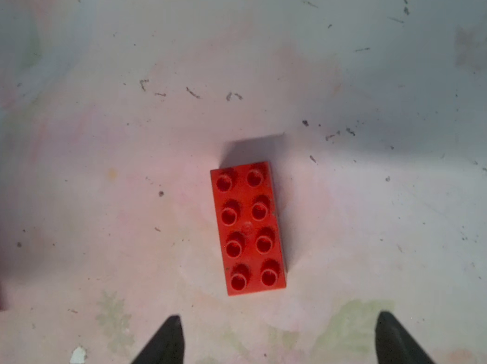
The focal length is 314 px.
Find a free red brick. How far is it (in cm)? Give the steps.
Position in the image: (248, 228)
Opposite edges: (219, 233), (277, 225)
Size in pixels = sqrt((277 - 219)**2 + (233 - 225)**2) = 59 px
True size ~ 3.2 cm
Depth = focal length * true size / size in pixels = 314 * 3.2 / 59 = 17.0 cm
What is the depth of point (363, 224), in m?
0.181
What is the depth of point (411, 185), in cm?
18.0
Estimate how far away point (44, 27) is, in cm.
19.8
